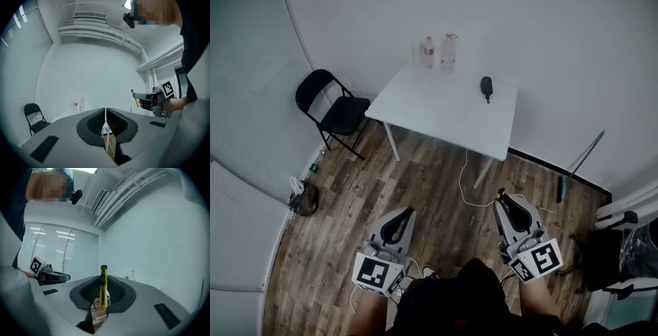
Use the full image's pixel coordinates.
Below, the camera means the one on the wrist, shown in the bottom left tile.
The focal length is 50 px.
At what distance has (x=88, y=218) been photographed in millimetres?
2006

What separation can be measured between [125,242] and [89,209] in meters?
2.466

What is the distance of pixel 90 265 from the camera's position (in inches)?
63.45

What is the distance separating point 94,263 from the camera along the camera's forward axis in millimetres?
1694

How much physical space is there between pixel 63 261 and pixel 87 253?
0.786m

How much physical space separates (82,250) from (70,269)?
71.4 cm

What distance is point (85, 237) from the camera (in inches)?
68.83

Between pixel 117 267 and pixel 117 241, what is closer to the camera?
pixel 117 267

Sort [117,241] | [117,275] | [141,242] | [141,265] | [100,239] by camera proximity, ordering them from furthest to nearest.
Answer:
[100,239] > [117,241] > [117,275] > [141,242] > [141,265]

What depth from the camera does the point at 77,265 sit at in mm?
1394

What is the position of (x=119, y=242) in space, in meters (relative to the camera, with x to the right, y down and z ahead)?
(0.415, -0.235, 1.376)

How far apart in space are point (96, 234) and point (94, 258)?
994 mm

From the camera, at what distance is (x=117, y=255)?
4.533ft

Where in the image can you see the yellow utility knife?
(103, 290)

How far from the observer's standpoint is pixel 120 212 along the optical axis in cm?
149.0

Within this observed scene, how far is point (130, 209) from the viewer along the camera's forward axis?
1.147m

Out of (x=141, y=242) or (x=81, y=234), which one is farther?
(x=81, y=234)

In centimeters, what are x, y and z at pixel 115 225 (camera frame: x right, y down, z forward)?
(38.1, -92.2, 164.9)
